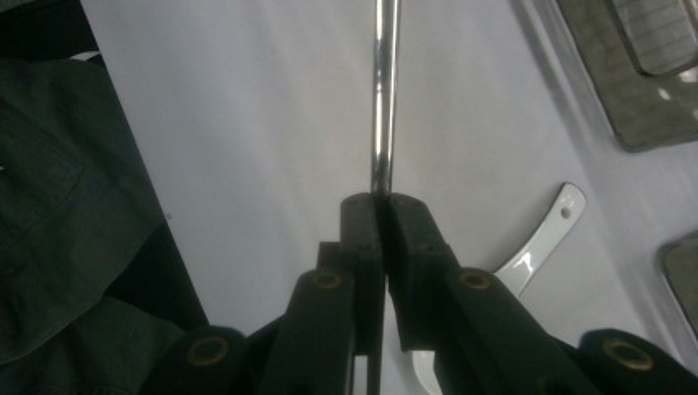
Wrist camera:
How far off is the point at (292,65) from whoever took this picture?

Approx. 20 centimetres.

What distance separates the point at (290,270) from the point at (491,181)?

Approx. 12 centimetres.

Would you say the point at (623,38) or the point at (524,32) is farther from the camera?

The point at (524,32).

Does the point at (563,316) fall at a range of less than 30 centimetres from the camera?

Yep.

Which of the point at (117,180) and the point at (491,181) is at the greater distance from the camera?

The point at (117,180).

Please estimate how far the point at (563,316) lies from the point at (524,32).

Approx. 16 centimetres.

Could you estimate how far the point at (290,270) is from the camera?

Approx. 19 centimetres.

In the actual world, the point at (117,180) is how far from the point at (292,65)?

Approx. 14 centimetres.

